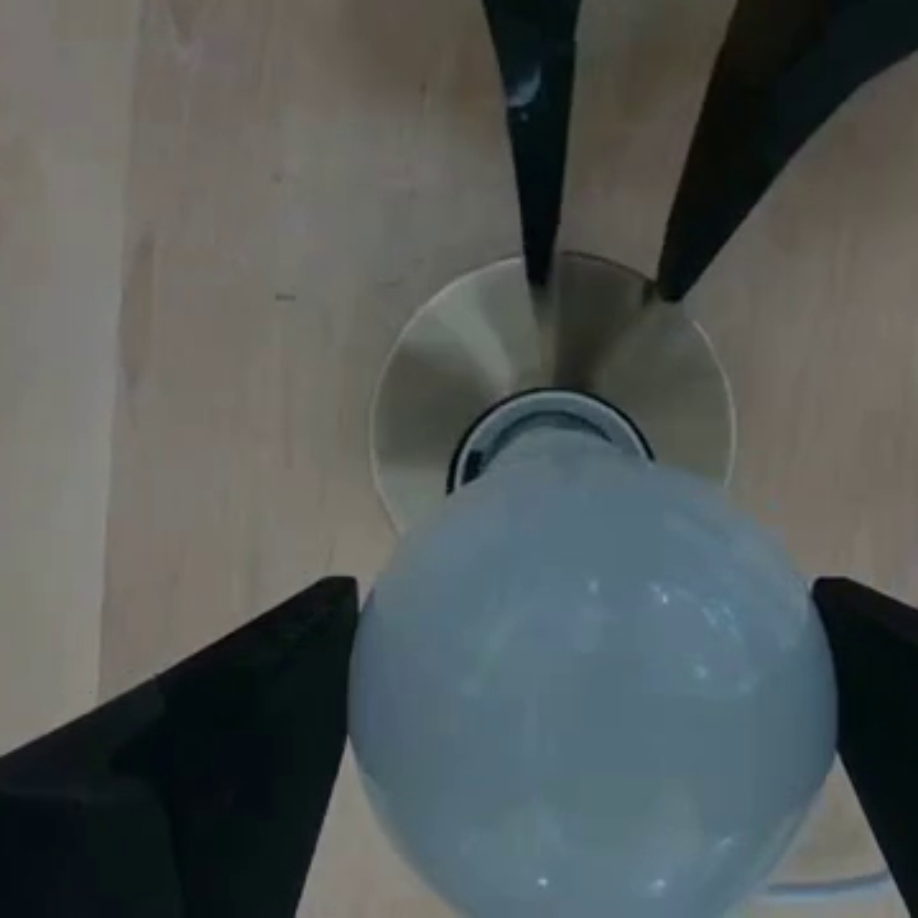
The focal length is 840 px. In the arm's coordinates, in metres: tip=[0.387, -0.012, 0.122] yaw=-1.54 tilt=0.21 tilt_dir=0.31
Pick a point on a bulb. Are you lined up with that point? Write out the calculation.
Bulb: pixel (592, 699)
Spot straight below the gripper: (587, 607)
Error right in the picture ≈ 0.000 m
Error up in the picture ≈ -0.002 m
Picture right, in the arm's axes = (cos(yaw), sin(yaw)) = (cos(-1.54), sin(-1.54)) = (0.031, -1.000)
Picture up, in the arm's axes = (-sin(yaw), cos(yaw)) = (1.000, 0.031)
Move = error right × picture right + error up × picture up = 0.000 × (0.031, -1.000) + (-0.002) × (1.000, 0.031) = (-0.002, 0.000) m
Target = tip + move = (0.387, -0.012) + (-0.002, 0.000) = (0.385, -0.012) m
Distance to move = √((-0.002)² + 0.000²) = 0.002 m
Lined up (within 0.02 m)? 0.002 < 0.02, so yes
